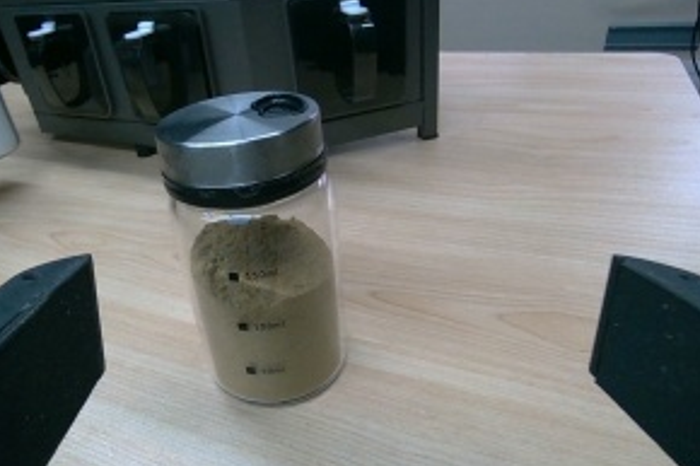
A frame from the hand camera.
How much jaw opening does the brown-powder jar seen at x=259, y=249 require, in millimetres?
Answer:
52 millimetres
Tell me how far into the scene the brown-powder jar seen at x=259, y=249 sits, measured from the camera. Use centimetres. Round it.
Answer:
17 centimetres
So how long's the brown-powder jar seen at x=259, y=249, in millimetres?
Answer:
113 millimetres
